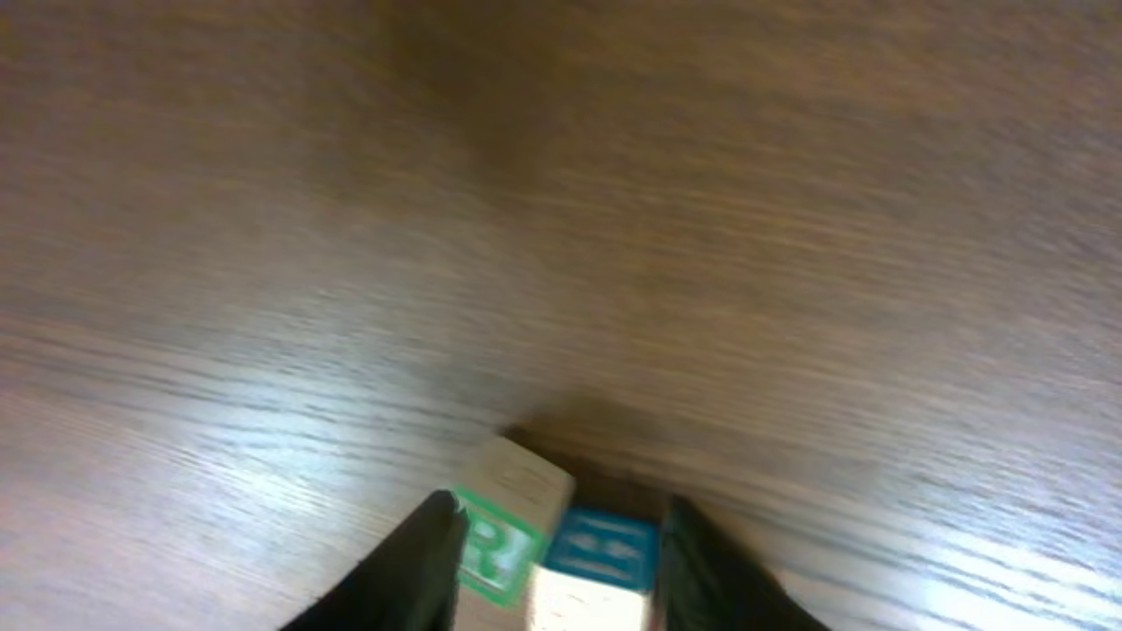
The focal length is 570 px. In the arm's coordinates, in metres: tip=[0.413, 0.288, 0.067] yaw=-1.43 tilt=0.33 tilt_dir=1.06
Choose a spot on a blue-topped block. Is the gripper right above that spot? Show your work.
Blue-topped block: at (605, 544)
Spot straight below the gripper: (624, 379)
Offset right in the image ≈ -0.001 m
Offset up in the image ≈ -0.044 m
Image right, in the arm's axes = (cos(yaw), sin(yaw)) = (cos(-1.43), sin(-1.43)) = (0.140, -0.990)
Image up, in the arm's axes = (-sin(yaw), cos(yaw)) = (0.990, 0.140)
Move = offset right * image right + offset up * image up = -0.001 * (0.140, -0.990) + (-0.044) * (0.990, 0.140) = (-0.044, -0.005) m
New position = tip + move = (0.413, 0.288) + (-0.044, -0.005) = (0.369, 0.283) m
Length of the move = sqrt((-0.044)^2 + (-0.005)^2) = 0.044 m
Lined up (within 0.02 m)? 0.044 >= 0.02, so no
